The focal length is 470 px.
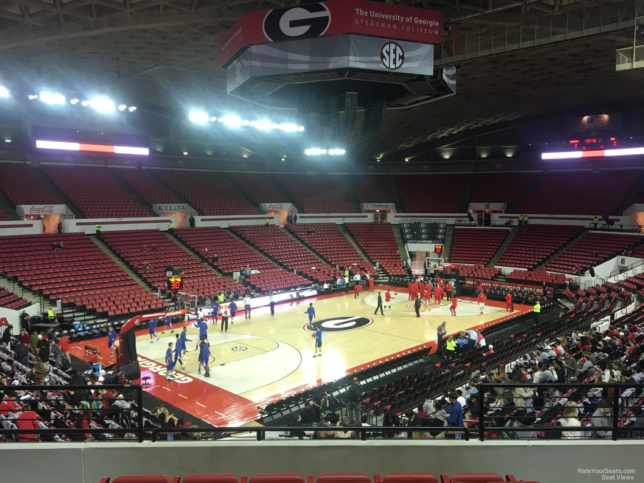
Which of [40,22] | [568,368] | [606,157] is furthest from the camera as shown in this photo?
[606,157]

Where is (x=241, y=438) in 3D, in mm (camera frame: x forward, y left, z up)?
(4906, 849, -2072)

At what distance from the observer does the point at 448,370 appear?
1430 cm

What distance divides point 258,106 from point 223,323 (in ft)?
42.2

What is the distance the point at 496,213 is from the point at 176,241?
2772cm

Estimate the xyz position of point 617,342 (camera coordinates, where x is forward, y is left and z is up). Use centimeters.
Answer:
(1266, -803, -274)

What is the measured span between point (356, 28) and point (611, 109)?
31.7 m

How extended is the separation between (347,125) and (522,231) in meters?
27.1

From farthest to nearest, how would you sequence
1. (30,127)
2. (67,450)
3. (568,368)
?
(30,127), (568,368), (67,450)

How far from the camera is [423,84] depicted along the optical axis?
15.5 meters

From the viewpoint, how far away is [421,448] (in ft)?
14.8

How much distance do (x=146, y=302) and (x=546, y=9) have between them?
21.8m

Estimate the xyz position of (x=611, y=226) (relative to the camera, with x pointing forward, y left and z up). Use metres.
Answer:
(34.47, -21.39, 1.12)

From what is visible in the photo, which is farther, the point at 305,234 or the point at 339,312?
the point at 305,234

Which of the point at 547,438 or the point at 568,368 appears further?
the point at 568,368

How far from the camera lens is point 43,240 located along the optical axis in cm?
2570

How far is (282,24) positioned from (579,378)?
11.8 metres

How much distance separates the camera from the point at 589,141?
36.0m

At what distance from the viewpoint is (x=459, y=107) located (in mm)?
32438

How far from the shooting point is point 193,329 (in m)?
21.6

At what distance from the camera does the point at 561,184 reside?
40.1 meters

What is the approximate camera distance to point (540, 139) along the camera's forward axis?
41.4 meters

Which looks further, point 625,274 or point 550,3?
point 625,274
